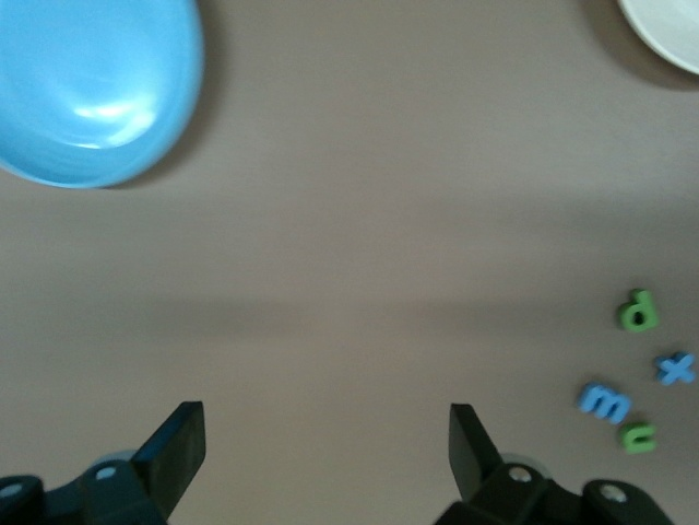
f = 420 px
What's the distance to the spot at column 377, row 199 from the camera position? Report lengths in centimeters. 33.0cm
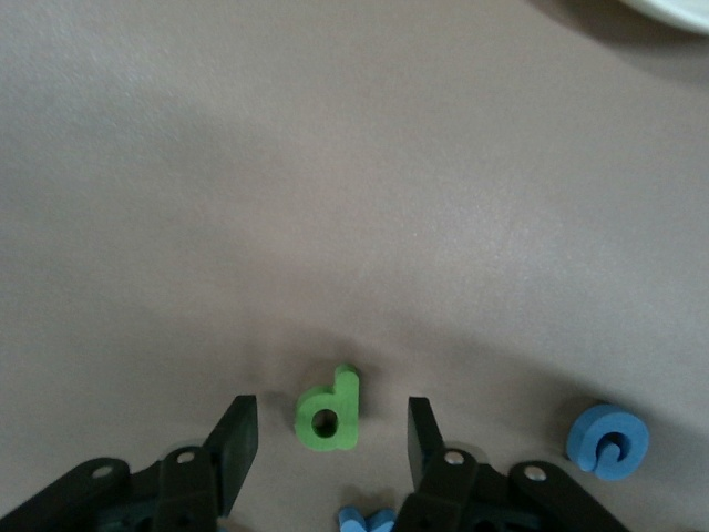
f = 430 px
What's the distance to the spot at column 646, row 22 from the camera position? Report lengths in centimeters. 15.8cm
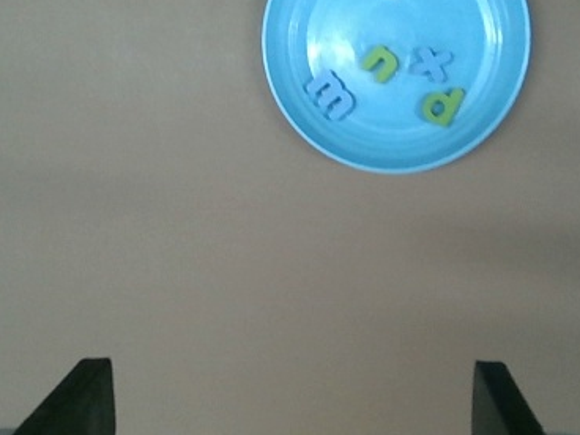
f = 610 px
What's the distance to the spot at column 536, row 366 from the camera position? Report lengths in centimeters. 50.1cm
